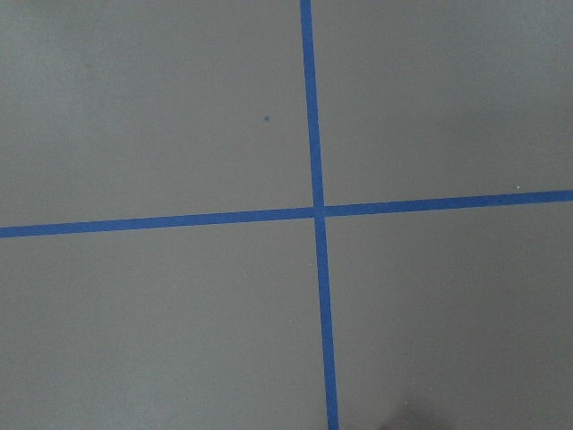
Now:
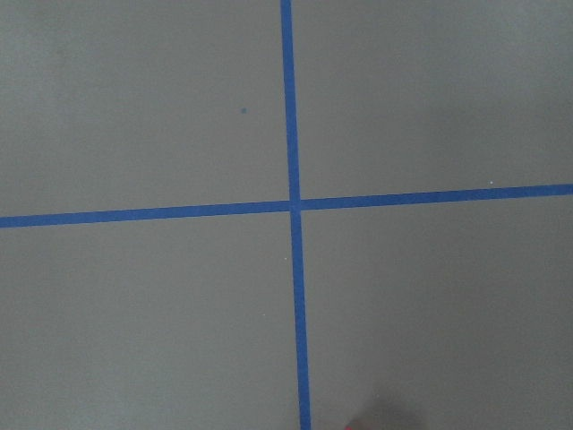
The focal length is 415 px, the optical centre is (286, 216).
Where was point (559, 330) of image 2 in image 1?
out of view
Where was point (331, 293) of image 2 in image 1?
[357, 299]
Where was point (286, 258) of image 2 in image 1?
[311, 264]
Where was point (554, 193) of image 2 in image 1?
out of view
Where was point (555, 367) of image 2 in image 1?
out of view
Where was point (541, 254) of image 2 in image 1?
out of view
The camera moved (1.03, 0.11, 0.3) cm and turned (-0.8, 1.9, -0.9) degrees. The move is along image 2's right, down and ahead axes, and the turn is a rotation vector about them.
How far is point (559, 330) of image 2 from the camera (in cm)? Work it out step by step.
In image 1: out of view, so can't triangulate
Depth ≈ 38.9 cm
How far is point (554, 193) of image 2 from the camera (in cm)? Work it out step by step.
In image 1: out of view, so can't triangulate
Depth ≈ 39.2 cm
